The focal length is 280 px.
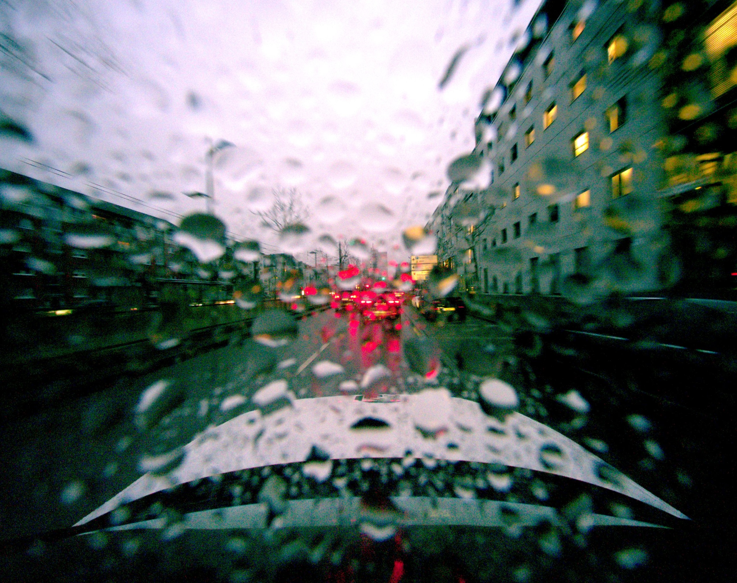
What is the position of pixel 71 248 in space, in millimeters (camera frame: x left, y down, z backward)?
(39597, -5283, -36143)

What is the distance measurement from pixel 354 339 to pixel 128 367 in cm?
712

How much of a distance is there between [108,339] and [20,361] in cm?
124

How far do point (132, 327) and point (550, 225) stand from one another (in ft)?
76.9

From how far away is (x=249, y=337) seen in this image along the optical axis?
9483 mm

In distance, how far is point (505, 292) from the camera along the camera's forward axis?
92.3ft

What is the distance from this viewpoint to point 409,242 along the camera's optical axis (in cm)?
2822

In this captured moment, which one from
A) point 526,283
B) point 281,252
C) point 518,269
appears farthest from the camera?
point 518,269

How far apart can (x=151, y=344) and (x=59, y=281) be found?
44.8 metres

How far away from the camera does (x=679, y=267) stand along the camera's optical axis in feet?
42.7

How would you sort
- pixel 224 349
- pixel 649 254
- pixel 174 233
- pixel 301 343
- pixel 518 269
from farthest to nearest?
pixel 174 233 → pixel 518 269 → pixel 649 254 → pixel 301 343 → pixel 224 349

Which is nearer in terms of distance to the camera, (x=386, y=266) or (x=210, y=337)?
(x=210, y=337)

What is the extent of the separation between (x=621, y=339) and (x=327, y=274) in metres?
29.1

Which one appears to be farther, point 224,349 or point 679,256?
point 679,256

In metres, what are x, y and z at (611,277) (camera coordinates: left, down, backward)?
(-12.76, -0.68, -14.82)

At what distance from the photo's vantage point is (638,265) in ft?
43.2

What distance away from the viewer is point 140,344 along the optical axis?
6.52m

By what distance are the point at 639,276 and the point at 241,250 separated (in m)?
33.2

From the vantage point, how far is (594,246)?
52.0 feet

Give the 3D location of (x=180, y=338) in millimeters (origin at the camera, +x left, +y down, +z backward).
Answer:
(5142, 1276, -7348)

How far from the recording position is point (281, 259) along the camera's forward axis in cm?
1693

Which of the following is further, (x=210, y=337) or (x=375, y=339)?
(x=375, y=339)

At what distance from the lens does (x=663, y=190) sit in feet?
17.2
